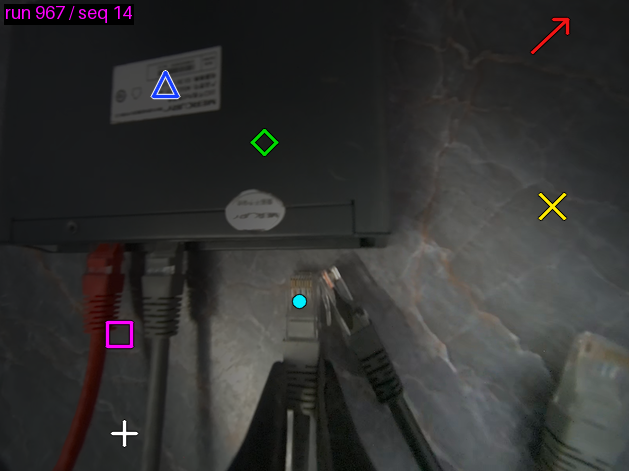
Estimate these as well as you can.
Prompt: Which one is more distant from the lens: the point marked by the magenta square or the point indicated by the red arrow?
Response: The point marked by the magenta square

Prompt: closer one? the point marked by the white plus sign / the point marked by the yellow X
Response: The point marked by the yellow X

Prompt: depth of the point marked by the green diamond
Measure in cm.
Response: 8.5 cm

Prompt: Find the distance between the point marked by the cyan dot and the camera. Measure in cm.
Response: 9.7 cm

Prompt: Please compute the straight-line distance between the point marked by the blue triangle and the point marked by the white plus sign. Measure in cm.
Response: 13.9 cm

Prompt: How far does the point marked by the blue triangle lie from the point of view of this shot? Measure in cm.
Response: 9.2 cm

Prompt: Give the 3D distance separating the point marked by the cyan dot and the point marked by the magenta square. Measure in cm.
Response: 9.0 cm

